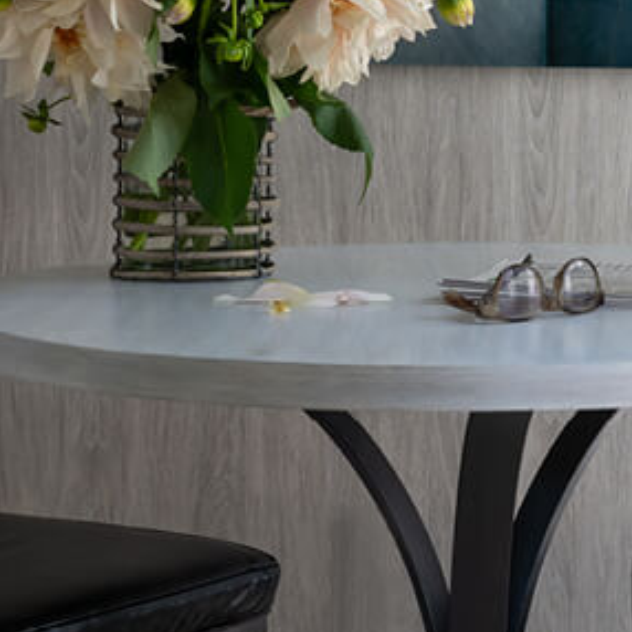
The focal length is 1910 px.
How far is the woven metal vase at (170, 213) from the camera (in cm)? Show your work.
Opposite edges: (125, 109), (125, 281)
Physical size ≈ 18.1 cm
Size in the image = 281 - 109 = 172 px
Depth = focal length × physical size / size in the image = 1910 × 18.1 / 172 = 201.0 cm
